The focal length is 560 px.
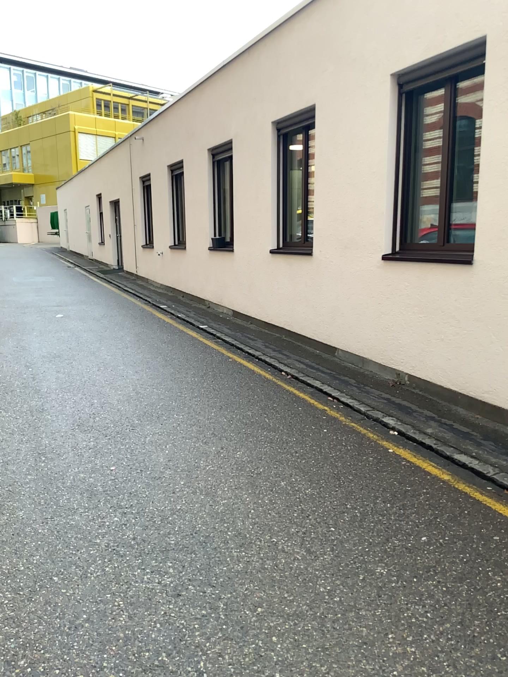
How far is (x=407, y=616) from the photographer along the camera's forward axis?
230cm

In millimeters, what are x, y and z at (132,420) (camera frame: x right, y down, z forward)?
(-950, 705, 4426)

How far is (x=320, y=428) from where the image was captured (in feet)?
14.7

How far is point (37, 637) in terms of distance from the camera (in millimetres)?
2111

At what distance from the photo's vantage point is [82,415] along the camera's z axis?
4.48 metres

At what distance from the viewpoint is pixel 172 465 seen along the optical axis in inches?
143

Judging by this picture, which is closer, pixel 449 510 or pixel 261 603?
pixel 261 603

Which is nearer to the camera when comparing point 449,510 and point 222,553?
point 222,553

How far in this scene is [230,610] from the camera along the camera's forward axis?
2.28 meters

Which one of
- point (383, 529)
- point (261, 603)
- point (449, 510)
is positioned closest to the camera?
point (261, 603)

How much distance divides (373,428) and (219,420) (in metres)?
1.23

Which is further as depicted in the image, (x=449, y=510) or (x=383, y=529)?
(x=449, y=510)

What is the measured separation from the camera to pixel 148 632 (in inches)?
84.9

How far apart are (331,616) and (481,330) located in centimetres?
299

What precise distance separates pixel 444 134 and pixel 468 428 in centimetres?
242

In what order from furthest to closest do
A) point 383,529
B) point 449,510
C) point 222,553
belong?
point 449,510
point 383,529
point 222,553

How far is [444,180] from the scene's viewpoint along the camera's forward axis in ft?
15.4

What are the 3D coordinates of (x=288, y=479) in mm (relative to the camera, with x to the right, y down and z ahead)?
(223, 926, 3525)

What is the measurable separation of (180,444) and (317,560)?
1611 millimetres

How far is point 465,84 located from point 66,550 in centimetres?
438

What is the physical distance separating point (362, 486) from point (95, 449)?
1.79 m

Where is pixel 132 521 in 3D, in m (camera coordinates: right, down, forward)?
(-0.63, 0.99, 2.94)

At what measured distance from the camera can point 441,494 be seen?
3.38 meters
